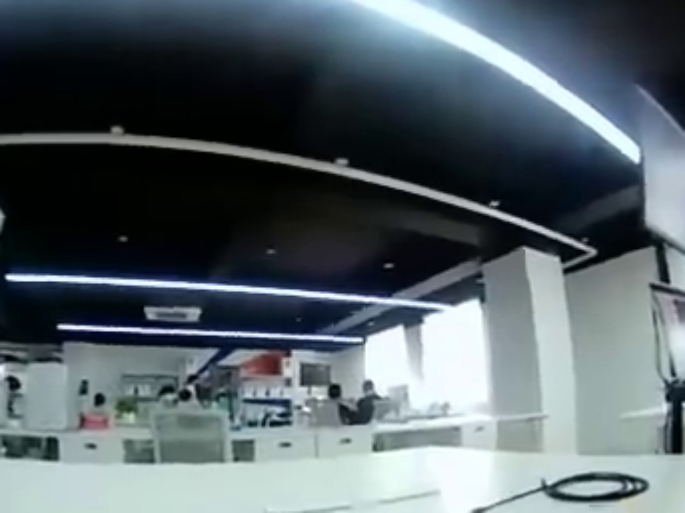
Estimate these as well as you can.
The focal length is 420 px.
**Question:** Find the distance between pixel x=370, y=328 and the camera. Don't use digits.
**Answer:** six hundred forty-one centimetres

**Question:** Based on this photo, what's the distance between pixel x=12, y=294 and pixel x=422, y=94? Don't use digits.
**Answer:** five hundred sixty-nine centimetres

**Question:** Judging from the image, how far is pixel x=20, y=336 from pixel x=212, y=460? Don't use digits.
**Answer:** five hundred forty-three centimetres

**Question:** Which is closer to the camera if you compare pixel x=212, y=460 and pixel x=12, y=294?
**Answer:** pixel x=212, y=460

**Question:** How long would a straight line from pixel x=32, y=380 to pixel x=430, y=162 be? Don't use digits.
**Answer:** three hundred thirty-two centimetres

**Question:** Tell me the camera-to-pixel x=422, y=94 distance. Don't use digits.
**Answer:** two hundred seventy-three centimetres

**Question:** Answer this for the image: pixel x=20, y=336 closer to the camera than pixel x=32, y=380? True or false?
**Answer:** false

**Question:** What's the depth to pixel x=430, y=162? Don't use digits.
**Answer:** three hundred forty-three centimetres

